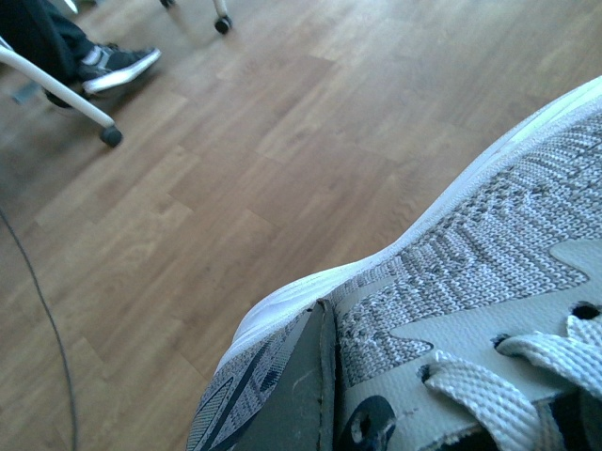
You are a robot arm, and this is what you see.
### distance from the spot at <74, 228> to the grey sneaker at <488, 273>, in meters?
about 1.065 metres

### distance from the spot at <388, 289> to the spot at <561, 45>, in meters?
about 0.970 metres

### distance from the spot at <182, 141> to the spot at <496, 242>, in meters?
about 1.023 metres

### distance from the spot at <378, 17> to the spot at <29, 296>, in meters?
about 1.161 metres

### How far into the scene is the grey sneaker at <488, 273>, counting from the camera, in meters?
about 0.079 metres

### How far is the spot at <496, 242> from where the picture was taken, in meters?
about 0.084 metres

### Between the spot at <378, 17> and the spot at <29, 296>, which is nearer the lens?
the spot at <29, 296>

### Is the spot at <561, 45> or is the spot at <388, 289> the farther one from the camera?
the spot at <561, 45>

